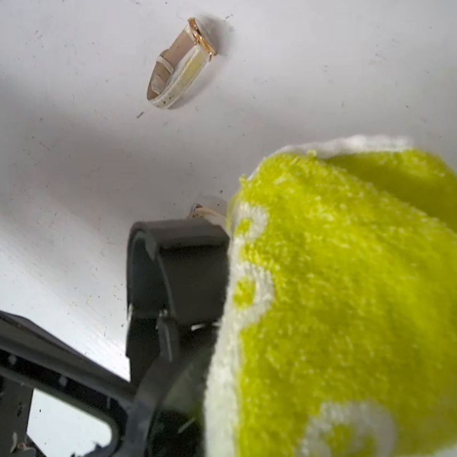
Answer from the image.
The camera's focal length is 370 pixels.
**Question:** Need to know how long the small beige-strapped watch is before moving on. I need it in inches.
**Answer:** 2.6 in.

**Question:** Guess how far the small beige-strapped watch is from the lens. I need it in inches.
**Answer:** 12.2 in.

